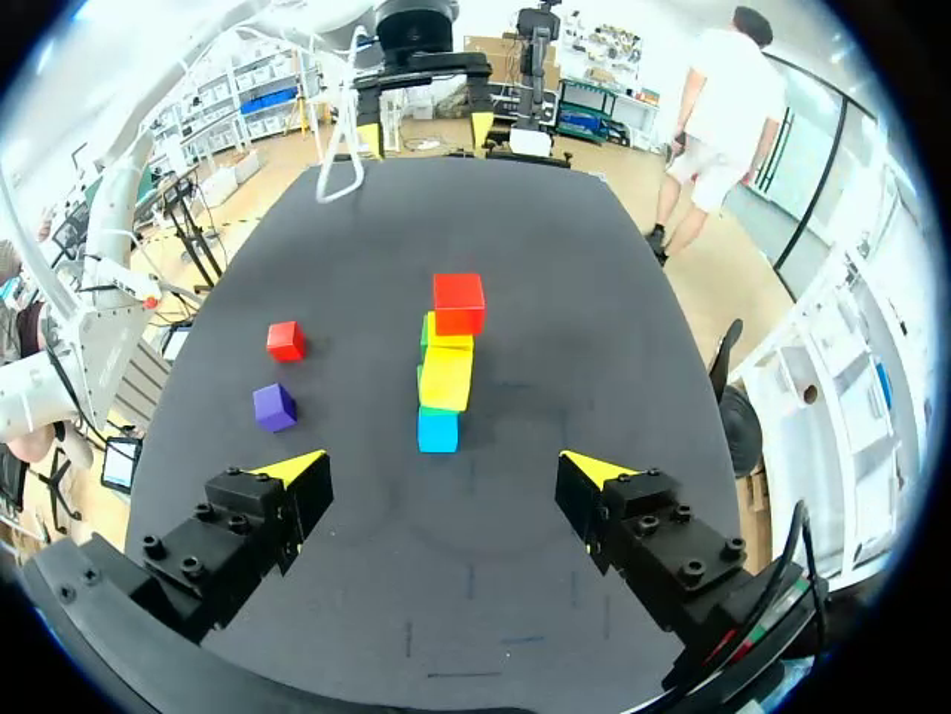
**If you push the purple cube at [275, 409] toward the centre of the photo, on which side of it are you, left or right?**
Left

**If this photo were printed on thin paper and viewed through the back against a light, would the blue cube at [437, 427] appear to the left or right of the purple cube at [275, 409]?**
Left

